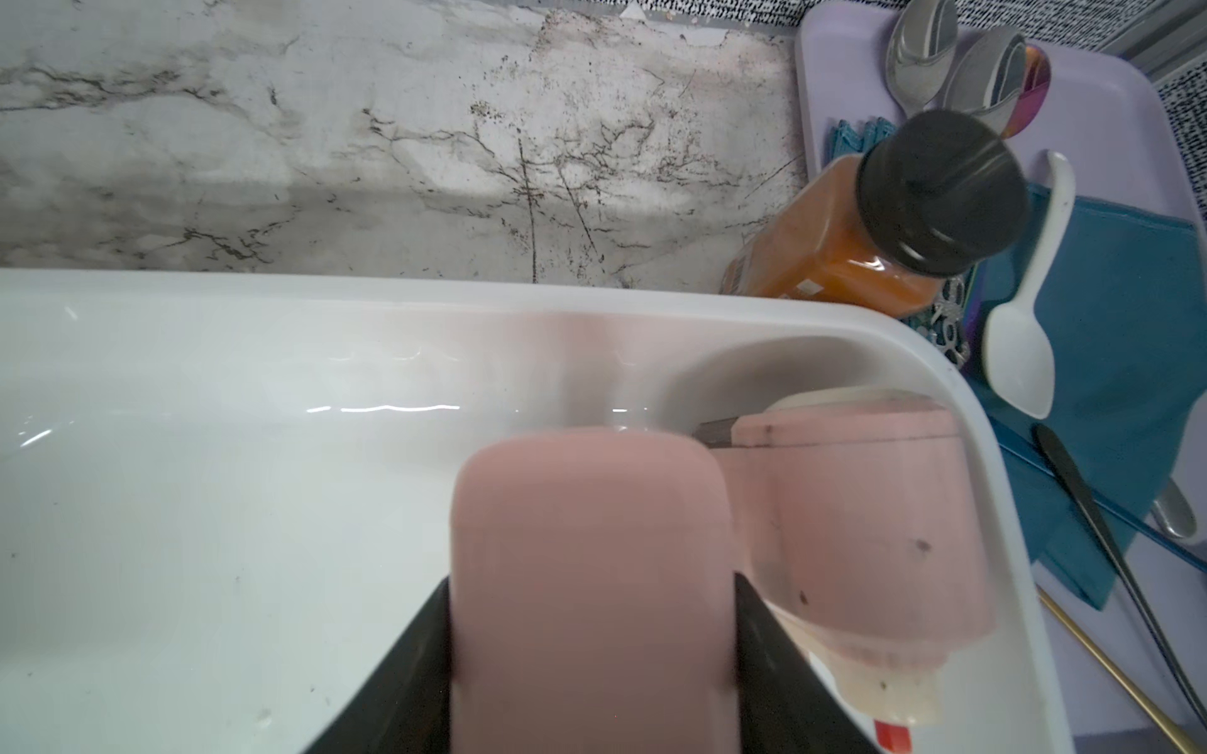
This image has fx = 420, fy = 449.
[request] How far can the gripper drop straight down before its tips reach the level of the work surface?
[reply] ~87 millimetres
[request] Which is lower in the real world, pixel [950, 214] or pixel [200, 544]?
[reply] pixel [200, 544]
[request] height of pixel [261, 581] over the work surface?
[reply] ~0 millimetres
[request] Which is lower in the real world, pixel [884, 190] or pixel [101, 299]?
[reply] pixel [101, 299]
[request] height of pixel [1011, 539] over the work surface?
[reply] ~73 millimetres
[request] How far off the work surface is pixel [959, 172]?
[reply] ~107 millimetres
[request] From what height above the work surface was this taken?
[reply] ~190 millimetres
